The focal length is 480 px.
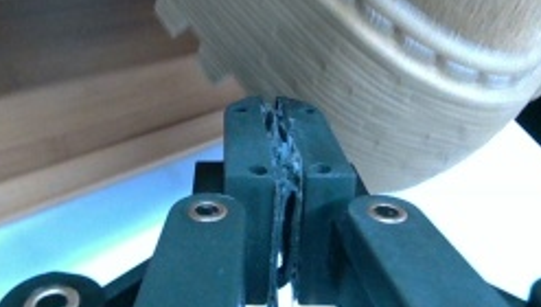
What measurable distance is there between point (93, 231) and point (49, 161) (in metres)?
0.049

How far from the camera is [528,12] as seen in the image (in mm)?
118

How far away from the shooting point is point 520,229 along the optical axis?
0.444 meters

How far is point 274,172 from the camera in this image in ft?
0.278

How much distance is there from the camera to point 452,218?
1.349ft

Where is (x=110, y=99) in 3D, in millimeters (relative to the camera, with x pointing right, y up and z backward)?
(-108, 36, -313)

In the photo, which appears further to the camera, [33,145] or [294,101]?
[33,145]

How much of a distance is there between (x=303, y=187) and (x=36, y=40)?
0.969 feet

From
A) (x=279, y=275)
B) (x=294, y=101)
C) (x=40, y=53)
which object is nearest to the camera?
(x=279, y=275)

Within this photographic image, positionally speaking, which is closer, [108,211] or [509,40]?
[509,40]

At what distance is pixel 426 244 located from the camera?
0.230ft

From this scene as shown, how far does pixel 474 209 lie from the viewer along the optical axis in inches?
16.95

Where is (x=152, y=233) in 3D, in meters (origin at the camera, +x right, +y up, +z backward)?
(-0.071, -0.048, -0.284)

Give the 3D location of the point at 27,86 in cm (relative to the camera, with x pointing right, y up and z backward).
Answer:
(-15.5, 4.2, -28.9)

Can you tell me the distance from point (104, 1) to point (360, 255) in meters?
0.352

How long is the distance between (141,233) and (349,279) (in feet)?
0.727

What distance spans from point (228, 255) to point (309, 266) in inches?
1.07

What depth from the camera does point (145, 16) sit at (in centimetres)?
37.2

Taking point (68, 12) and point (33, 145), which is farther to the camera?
point (68, 12)

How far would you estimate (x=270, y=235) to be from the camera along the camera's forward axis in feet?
0.279

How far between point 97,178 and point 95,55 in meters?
0.102

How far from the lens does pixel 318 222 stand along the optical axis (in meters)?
0.085

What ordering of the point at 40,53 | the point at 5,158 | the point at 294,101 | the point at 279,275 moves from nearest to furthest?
the point at 279,275
the point at 294,101
the point at 5,158
the point at 40,53
